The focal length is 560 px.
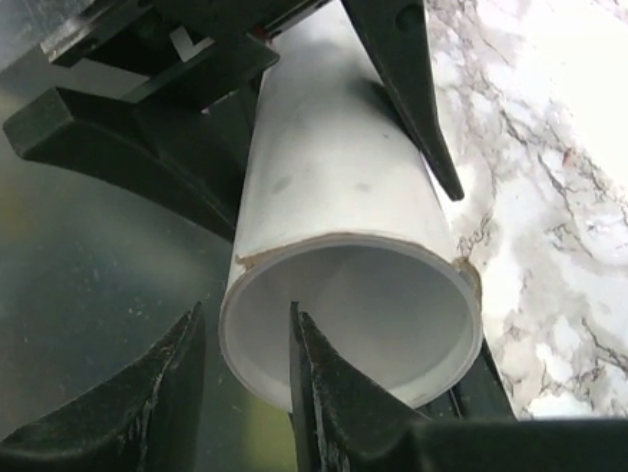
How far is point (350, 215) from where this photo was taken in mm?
131

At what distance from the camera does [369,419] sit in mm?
77

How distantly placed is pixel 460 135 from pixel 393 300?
28.9 cm

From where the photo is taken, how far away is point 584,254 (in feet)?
1.23

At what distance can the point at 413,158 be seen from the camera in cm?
16.9

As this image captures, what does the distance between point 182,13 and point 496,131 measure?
0.31 metres

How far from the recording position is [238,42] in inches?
7.04

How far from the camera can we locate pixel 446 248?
13.4cm

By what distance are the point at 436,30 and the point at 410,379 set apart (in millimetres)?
345

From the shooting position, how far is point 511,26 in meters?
0.41

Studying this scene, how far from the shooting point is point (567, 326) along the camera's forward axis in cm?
37.3

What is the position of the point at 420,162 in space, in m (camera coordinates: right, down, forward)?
(0.032, -0.022, 0.174)

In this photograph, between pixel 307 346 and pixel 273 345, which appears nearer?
pixel 307 346

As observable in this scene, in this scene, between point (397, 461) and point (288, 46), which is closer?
point (397, 461)

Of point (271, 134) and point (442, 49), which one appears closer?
point (271, 134)

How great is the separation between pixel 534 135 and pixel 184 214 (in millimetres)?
291

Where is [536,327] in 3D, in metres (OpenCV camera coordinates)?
(0.146, 0.060, 0.379)

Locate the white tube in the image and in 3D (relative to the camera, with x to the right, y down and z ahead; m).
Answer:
(344, 185), at (0.007, -0.012, 0.142)
